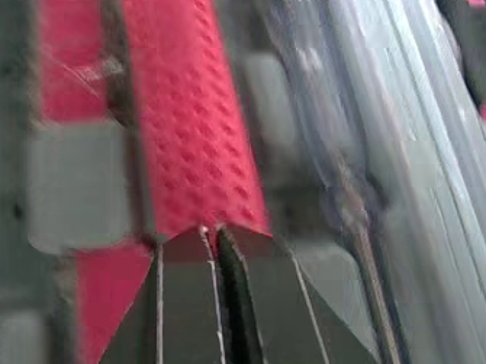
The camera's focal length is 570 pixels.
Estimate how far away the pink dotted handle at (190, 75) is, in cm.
12.5
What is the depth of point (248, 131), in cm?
13.3
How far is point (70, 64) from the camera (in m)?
0.141
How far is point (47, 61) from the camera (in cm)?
14.1
